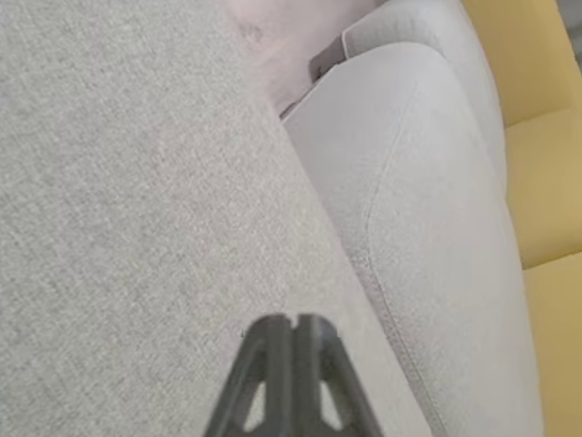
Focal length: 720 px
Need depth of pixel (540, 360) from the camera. About 1.33 metres.
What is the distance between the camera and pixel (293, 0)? Looks like 1.96 metres.
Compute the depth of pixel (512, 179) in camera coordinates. About 2.22 metres.
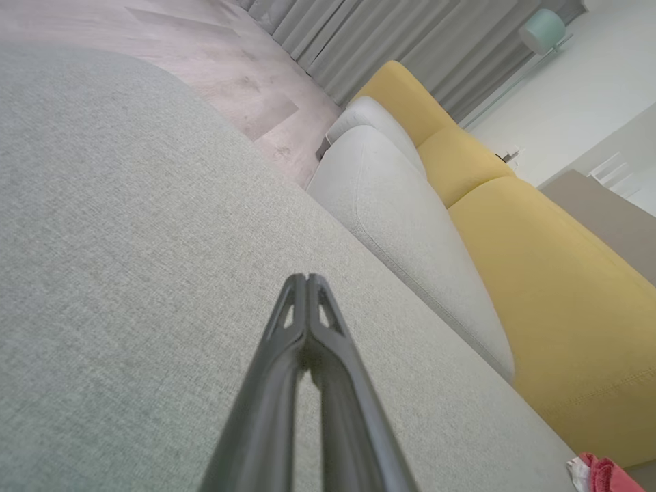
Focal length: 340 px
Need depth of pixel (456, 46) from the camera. About 3.14 metres.
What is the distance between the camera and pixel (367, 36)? Looks like 3.16 metres.
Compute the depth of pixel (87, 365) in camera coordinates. About 0.13 metres.
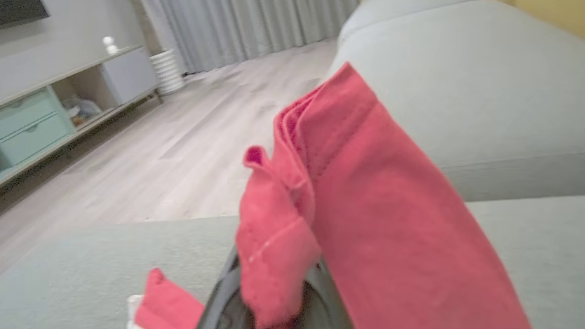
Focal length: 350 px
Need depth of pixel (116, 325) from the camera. About 0.28 metres.
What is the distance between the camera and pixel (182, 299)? Looks like 0.23 metres.
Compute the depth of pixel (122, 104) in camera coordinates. About 2.51 metres.
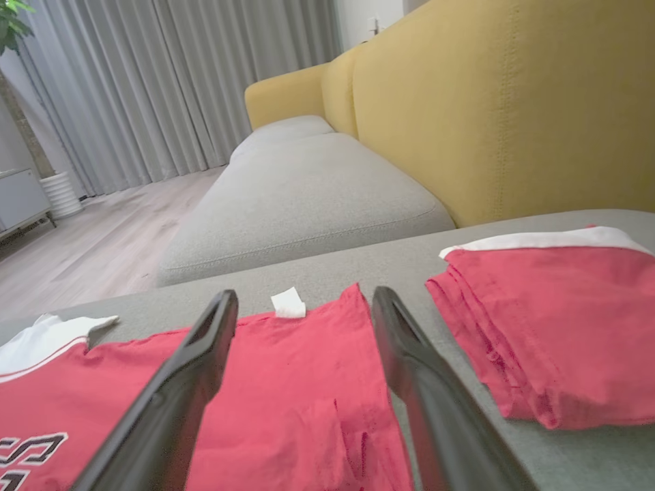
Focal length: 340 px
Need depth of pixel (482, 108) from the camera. About 0.52 metres.
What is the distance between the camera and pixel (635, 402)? Looks like 0.15 metres.
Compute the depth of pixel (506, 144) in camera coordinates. About 0.51 metres.
